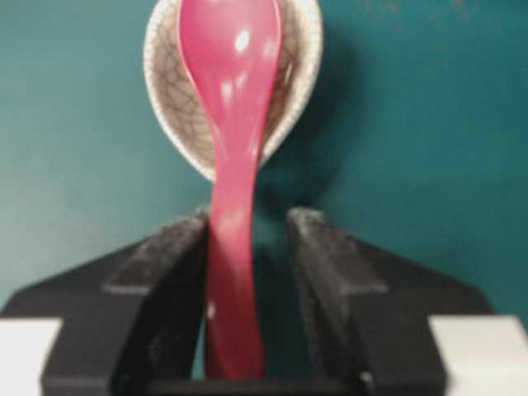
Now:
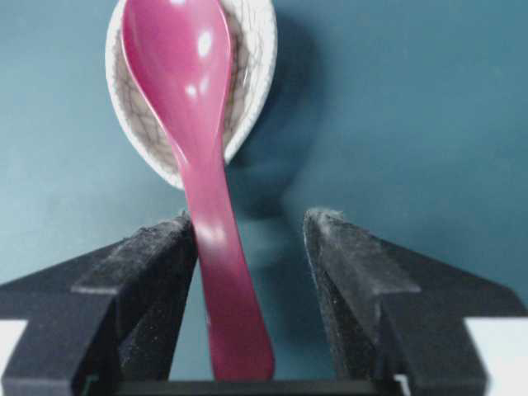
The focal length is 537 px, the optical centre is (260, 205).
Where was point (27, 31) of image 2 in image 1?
[61, 26]
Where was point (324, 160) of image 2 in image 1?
[361, 168]
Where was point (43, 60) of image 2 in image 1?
[75, 55]
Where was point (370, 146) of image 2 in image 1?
[409, 156]
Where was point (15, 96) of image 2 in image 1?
[43, 88]
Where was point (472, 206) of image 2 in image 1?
[515, 222]
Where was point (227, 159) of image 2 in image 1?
[265, 156]
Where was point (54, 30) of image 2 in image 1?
[88, 26]
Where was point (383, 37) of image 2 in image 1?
[424, 50]
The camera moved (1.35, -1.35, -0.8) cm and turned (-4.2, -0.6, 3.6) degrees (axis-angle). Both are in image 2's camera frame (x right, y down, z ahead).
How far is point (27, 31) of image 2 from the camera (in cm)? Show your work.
Same point in image 1: (61, 26)
Lens distortion: small
Corrected for the turn = (61, 26) rotated by (4.2, 0.6, -3.6) degrees = (50, -5)
Shift in y = -5 - 31 = -36 px
Pixels from centre = -5 - 205 = -210 px
Depth = (focal length * move down - pixels from centre * move ahead) / shift = (537 * (-1.35) - (-210) * (-0.8)) / (-36) = (-724.95 - 168) / (-36) = -892.95 / (-36) = 24.8 cm
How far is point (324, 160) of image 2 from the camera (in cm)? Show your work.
Same point in image 1: (361, 168)
Lens distortion: small
Corrected for the turn = (361, 168) rotated by (4.2, 0.6, -3.6) degrees = (364, 122)
Shift in x = 364 - 324 = 40 px
Pixels from centre = 364 - 260 = 104 px
Depth = (focal length * move right - pixels from centre * move ahead) / shift = (537 * 1.35 - 104 * (-0.8)) / 40 = (724.95 - (-83.2)) / 40 = 808.15 / 40 = 20.2 cm
